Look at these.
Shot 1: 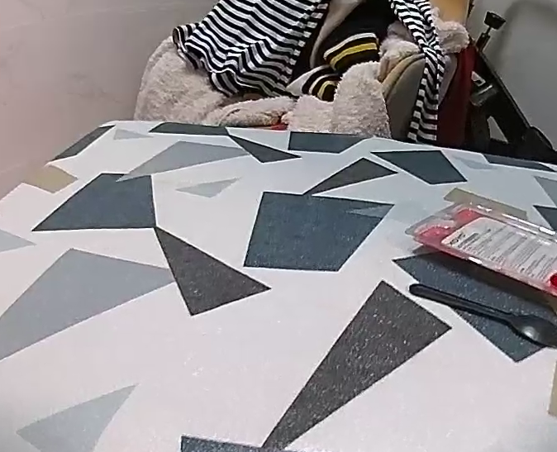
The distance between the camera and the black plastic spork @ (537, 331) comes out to 26.8 cm.
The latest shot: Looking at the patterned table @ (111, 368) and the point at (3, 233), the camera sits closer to the patterned table @ (111, 368).
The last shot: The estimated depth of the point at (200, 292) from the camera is 30.7 cm.
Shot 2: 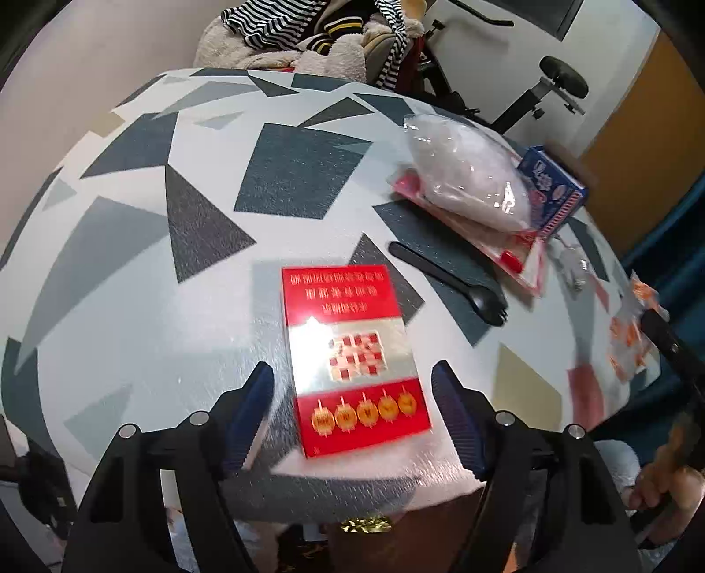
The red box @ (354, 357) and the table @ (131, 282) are 13.7 cm apart.
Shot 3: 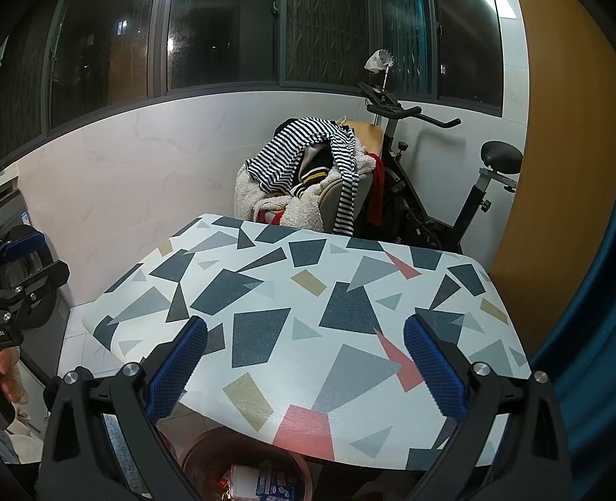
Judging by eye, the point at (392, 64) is 127.8 cm from the camera.
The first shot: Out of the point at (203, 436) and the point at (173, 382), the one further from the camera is the point at (173, 382).
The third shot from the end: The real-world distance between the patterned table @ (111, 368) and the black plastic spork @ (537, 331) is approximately 24.1 cm.
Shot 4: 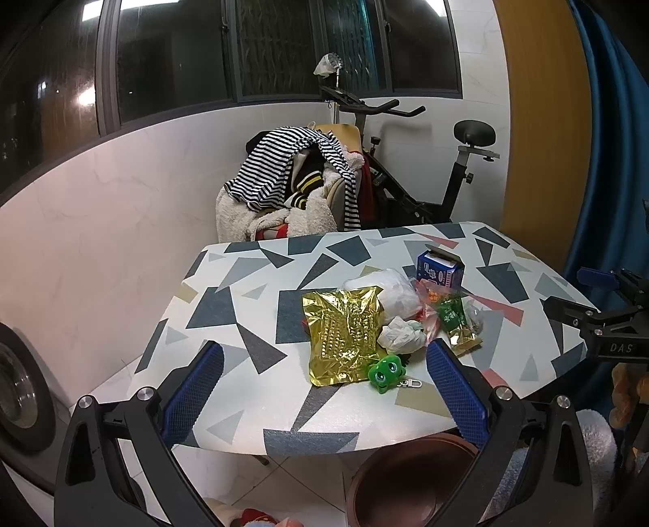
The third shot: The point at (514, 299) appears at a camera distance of 50.8 cm.
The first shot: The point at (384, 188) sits 49.1 cm from the camera.
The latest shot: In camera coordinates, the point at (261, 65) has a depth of 118.9 cm.
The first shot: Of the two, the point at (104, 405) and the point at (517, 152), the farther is the point at (517, 152).
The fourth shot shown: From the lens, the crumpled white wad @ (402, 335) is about 31.6 cm away.
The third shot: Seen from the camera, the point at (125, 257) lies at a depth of 109.7 cm.
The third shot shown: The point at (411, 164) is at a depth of 137.8 cm.
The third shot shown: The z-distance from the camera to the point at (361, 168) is 93.3 cm.
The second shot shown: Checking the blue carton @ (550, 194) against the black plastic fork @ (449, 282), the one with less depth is the black plastic fork.
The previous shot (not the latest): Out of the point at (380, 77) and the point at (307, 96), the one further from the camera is the point at (380, 77).
